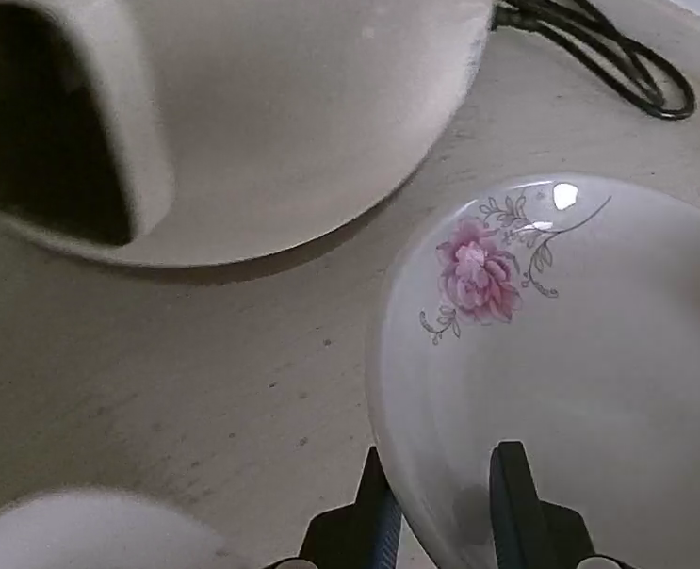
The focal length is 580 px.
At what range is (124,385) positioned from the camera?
0.583 ft

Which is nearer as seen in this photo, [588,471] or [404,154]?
[588,471]

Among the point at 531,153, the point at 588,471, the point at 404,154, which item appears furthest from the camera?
the point at 531,153

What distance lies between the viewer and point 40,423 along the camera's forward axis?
0.555ft

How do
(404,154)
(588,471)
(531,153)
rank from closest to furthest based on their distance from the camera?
(588,471), (404,154), (531,153)

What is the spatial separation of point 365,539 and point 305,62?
0.289 feet

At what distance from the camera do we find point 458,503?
0.369 feet

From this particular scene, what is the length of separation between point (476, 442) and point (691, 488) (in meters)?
0.06

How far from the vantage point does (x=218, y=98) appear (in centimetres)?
10.6

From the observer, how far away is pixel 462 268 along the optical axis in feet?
0.45

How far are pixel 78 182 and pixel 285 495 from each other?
0.347 feet

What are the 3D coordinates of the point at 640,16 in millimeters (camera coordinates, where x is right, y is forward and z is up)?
(154, 267, 151)

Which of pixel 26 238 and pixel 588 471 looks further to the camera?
pixel 26 238

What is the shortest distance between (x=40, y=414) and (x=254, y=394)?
75 mm

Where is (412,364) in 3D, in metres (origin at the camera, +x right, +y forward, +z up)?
(0.013, 0.125, -0.017)

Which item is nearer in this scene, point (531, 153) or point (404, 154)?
point (404, 154)

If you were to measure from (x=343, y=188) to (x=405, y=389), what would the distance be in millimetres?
59

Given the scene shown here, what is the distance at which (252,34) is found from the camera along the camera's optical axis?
0.10 meters

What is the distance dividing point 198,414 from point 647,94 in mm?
246

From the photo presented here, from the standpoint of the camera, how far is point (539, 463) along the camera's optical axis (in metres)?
0.12

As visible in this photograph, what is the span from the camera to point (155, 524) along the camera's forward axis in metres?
0.15

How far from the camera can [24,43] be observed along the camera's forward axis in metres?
0.08

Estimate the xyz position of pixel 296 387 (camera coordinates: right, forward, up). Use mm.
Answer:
(-17, 181, -32)
